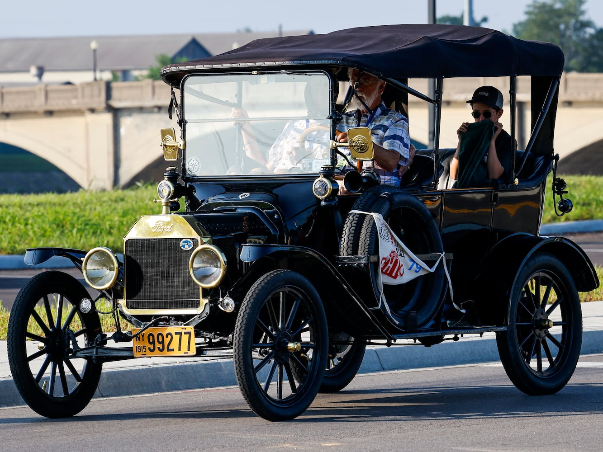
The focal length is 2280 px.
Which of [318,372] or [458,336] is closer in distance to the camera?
[318,372]

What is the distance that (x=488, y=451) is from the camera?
10885 mm

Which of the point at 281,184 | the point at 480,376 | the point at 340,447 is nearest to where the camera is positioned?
the point at 340,447

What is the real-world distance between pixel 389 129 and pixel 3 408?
2.99 metres

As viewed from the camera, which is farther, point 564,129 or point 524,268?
point 564,129

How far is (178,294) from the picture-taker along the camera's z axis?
41.0 ft

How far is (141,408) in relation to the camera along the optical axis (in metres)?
13.9

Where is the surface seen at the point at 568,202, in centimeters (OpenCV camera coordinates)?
(191, -17, 1630)

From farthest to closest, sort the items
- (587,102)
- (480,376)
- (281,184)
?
1. (587,102)
2. (480,376)
3. (281,184)

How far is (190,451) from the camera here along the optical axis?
1100cm

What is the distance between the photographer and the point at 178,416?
13209mm

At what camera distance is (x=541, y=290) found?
16.2 m

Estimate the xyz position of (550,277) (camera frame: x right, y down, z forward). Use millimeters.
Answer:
(1677, 349, 15356)

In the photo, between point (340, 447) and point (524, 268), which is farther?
point (524, 268)

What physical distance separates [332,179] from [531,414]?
1.81m

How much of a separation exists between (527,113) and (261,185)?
65934mm

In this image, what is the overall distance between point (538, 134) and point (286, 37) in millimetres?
2053

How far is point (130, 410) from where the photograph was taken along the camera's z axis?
1378 cm

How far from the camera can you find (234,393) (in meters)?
15.3

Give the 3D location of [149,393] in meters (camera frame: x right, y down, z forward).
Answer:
(-1.02, 1.13, 15.40)

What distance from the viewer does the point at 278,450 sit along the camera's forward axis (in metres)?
10.9

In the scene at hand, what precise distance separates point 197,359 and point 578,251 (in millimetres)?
2853

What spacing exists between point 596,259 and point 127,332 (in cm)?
2351
